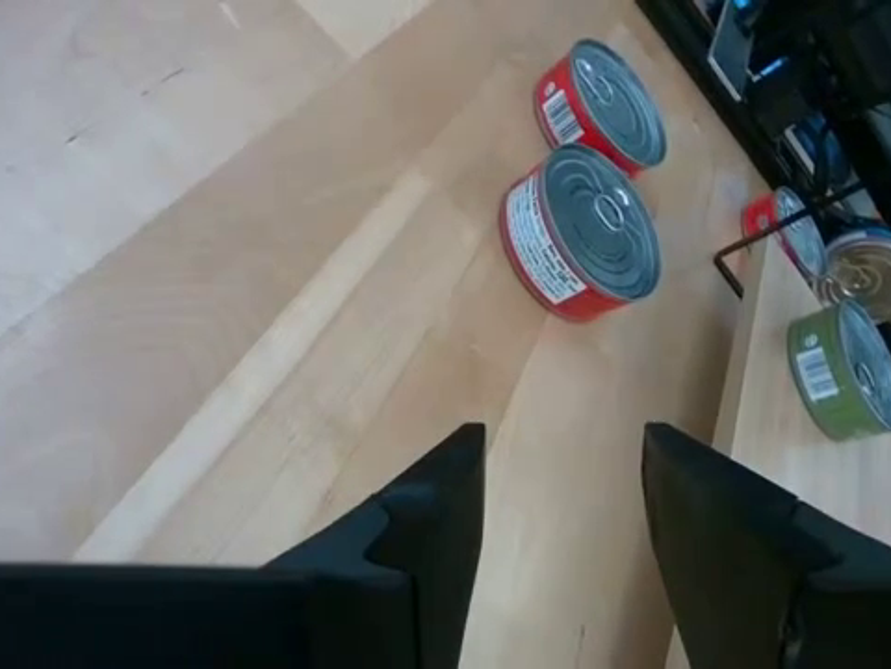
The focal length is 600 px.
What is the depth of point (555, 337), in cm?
29.6
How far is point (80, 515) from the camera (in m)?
0.149
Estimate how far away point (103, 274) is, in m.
0.171
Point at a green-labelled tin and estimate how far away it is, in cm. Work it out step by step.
Position in the image: (841, 363)
Opposite edges: (820, 313), (871, 434)
Size in the image = √((871 - 820)² + (434 - 313)²) = 131 px
Actual size ≈ 7.6 cm
Distance from the camera = focal length · actual size / size in the image = 600 · 7.6 / 131 = 34.8 cm
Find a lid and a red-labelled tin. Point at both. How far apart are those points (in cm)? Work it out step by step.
Lid: at (598, 214), depth ≈ 30.2 cm
Red-labelled tin: at (594, 104), depth ≈ 34.2 cm
Difference across the image ≈ 7.1 cm
Depth difference = 34.2 - 30.2 = 4.0 cm
Total distance = √(difference across the image² + depth difference²) = √(7.1² + 4.0²) = 8.1 cm
